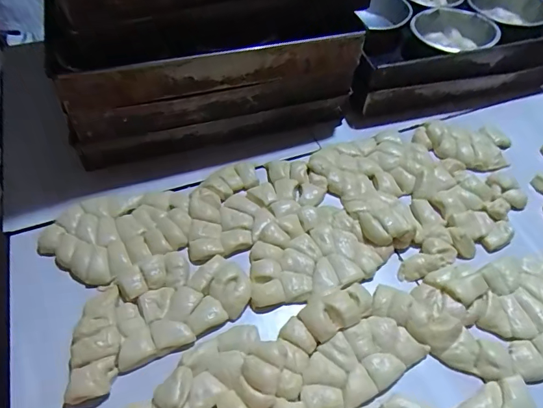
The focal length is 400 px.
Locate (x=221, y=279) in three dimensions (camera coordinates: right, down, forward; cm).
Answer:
(-6.4, 9.6, 50.7)

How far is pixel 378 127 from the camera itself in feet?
2.381

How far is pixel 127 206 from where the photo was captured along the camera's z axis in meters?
0.579

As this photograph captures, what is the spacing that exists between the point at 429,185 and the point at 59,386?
0.652 meters

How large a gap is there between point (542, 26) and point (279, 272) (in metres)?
0.709

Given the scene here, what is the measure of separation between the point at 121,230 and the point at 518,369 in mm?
524

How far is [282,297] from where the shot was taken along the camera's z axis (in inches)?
19.70

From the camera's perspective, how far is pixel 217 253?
52.9 centimetres

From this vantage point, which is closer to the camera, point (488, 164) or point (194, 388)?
point (194, 388)

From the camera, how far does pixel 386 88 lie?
69.1 cm

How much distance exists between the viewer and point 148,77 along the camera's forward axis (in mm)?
512

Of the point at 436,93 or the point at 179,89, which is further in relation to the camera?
the point at 436,93

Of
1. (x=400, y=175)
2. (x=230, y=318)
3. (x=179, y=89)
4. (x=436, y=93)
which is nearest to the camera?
(x=230, y=318)

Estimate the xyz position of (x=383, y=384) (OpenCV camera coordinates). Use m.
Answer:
(0.125, 0.202, 0.442)

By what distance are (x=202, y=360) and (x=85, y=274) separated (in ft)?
0.637

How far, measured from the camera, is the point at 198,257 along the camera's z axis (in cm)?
53.8

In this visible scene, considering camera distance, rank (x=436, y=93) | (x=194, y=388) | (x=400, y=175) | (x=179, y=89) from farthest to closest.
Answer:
(x=436, y=93)
(x=400, y=175)
(x=179, y=89)
(x=194, y=388)

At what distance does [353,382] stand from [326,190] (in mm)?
280

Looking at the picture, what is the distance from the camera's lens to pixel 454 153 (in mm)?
666

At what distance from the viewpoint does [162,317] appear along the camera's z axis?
1.577 ft

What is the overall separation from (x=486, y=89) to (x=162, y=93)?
2.024 feet

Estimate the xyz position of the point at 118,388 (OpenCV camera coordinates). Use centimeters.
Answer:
(-25.3, 30.5, 65.6)

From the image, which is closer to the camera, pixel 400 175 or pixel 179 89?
pixel 179 89
